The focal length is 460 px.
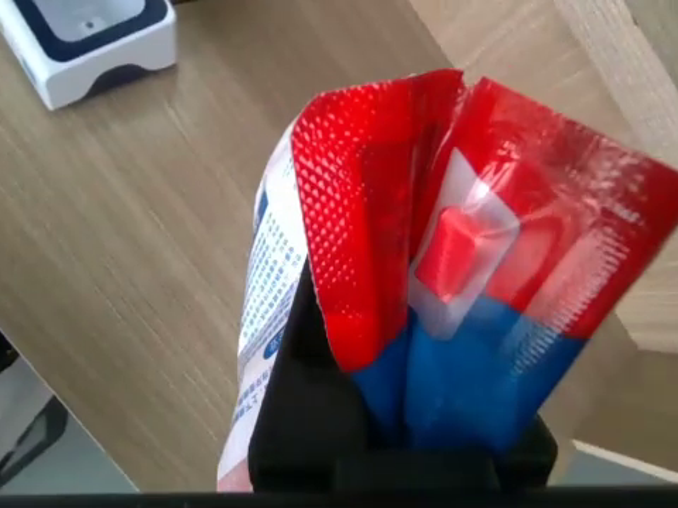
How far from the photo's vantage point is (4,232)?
316 millimetres

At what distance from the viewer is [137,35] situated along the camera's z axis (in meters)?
0.335

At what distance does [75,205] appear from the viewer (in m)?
0.336

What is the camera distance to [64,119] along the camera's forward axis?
340 mm

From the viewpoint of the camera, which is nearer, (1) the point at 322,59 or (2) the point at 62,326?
(2) the point at 62,326

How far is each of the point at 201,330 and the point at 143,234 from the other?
3.44 inches

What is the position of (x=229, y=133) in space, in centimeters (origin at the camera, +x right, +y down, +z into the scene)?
(-9.3, -10.3, 38.9)

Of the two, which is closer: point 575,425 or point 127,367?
point 127,367

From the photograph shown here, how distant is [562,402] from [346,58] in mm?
411

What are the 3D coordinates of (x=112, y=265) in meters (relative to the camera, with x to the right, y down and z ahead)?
(-0.171, 0.009, 0.341)

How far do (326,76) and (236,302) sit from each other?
0.743 feet

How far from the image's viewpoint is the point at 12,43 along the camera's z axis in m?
0.314

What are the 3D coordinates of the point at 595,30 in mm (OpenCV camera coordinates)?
(109, -95, 197)

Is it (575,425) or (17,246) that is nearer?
(17,246)

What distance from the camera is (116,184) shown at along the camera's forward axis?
34.9 cm

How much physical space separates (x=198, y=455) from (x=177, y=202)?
0.649 feet

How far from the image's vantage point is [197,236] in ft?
1.206

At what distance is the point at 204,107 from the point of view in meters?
0.383

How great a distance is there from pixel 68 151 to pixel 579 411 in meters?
0.517

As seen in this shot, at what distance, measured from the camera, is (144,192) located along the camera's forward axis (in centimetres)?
35.6

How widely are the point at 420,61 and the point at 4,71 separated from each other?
36.4 centimetres
